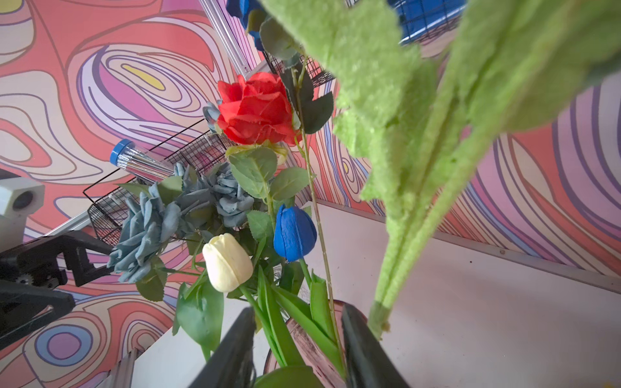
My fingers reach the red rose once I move 38 millimeters left, 67 millimeters up and 128 millimeters forward.
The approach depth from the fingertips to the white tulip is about 72 millimeters.
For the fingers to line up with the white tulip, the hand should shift 60 millimeters left.
